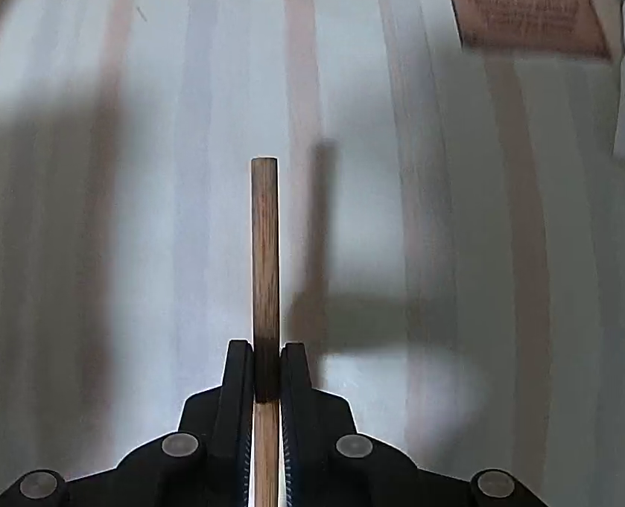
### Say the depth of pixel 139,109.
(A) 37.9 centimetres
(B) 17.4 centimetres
(B) 17.4 centimetres

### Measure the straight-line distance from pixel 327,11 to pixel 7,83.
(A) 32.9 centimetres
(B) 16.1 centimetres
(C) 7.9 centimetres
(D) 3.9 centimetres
(B) 16.1 centimetres

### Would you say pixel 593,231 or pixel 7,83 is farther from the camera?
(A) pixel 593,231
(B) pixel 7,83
(B) pixel 7,83

